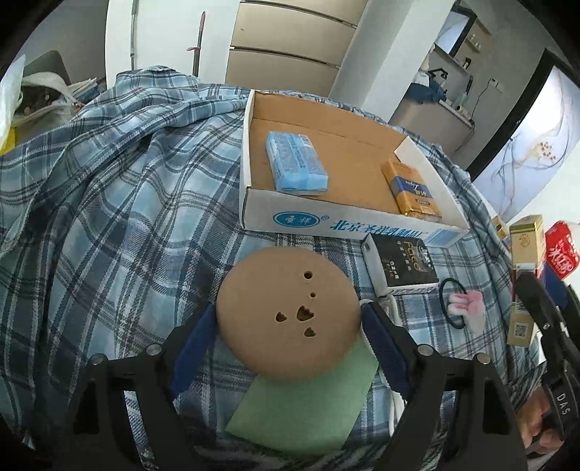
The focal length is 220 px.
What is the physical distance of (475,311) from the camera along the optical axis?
14.9cm

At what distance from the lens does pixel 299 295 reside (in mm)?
114

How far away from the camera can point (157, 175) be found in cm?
14.9

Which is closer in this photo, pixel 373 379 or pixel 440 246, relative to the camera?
pixel 373 379

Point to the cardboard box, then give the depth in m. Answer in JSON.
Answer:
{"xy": [348, 226], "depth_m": 0.158}

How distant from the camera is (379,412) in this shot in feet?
0.356

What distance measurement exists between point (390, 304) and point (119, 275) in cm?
17.9

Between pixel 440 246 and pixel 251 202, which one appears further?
pixel 440 246

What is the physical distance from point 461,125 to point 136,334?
1.980m

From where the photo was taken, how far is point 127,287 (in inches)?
3.99

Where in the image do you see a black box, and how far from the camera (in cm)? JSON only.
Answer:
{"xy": [398, 264], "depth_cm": 15.4}

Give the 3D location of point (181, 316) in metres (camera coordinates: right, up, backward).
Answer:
(-0.060, -0.040, -0.107)

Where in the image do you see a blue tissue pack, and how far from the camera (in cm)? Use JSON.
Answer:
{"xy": [295, 166], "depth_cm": 17.3}

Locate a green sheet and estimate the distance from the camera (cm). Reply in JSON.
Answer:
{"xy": [304, 405], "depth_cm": 10.0}

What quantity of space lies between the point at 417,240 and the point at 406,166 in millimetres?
131

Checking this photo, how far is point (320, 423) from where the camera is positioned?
96mm

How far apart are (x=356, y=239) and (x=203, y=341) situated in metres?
0.136

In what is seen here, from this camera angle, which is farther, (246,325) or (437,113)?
(437,113)

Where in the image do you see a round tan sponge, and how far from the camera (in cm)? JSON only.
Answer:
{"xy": [288, 313], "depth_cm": 10.7}

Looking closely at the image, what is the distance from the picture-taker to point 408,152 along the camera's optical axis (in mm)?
280

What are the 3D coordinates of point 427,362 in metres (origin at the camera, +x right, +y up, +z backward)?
(0.050, -0.043, -0.062)

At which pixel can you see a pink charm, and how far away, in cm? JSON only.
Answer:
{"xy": [462, 304], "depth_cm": 16.3}

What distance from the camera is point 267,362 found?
0.307 ft
